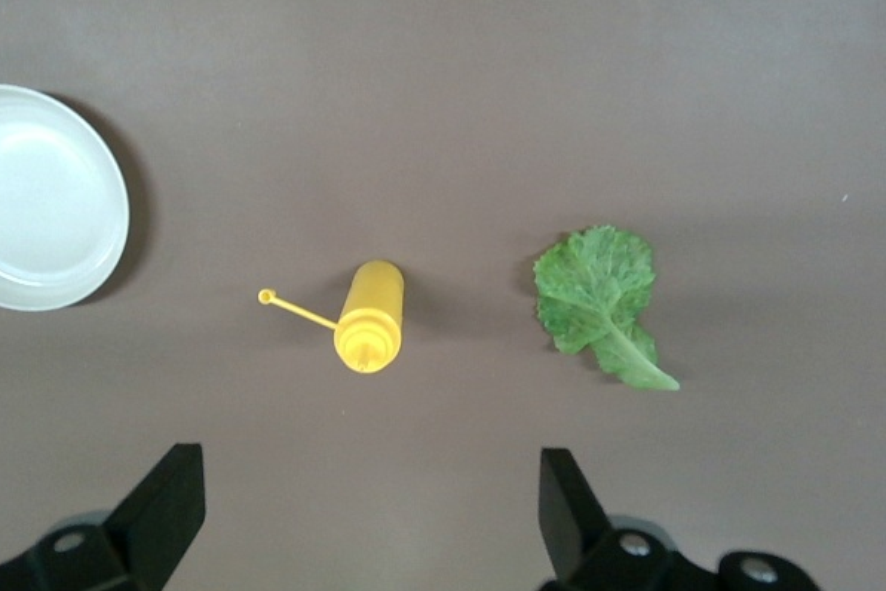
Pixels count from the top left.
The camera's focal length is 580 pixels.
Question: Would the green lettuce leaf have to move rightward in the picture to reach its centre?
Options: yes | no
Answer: no

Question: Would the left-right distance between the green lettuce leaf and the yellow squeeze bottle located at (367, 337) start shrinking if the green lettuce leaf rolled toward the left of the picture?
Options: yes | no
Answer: yes

